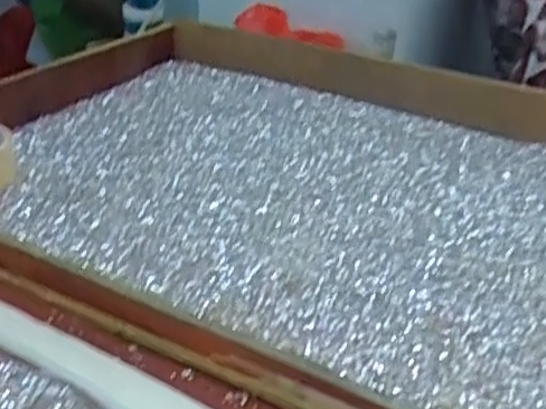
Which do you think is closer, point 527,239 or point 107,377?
point 107,377

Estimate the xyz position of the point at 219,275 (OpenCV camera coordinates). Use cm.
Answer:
(-4.9, 6.5, 69.3)

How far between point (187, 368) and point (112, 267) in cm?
14.7

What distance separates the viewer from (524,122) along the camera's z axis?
0.970m

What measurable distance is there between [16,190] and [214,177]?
219 millimetres

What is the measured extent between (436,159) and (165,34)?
491 mm

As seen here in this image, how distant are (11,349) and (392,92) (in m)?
0.692

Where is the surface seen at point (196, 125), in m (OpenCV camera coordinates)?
(-0.101, -0.104, 0.997)

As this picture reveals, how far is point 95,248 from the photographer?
2.372 feet

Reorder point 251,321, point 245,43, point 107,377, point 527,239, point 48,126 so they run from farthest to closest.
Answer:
point 245,43 → point 48,126 → point 527,239 → point 251,321 → point 107,377

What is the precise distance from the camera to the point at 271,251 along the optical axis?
72.9 centimetres

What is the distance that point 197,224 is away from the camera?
0.775 meters

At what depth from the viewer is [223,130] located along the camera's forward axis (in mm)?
1002

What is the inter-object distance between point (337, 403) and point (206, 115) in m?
0.583

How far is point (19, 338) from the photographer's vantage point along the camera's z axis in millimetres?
609

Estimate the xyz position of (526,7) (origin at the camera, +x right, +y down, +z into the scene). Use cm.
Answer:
(40.6, -31.7, 122.3)

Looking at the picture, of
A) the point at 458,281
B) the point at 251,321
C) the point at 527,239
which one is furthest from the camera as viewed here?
the point at 527,239

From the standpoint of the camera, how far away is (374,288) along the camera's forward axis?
2.252ft

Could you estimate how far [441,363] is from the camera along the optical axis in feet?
1.968

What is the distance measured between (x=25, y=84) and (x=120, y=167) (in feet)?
0.474

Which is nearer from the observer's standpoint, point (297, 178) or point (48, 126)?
point (297, 178)

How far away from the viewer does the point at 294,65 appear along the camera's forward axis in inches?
47.99

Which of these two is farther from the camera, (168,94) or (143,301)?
(168,94)
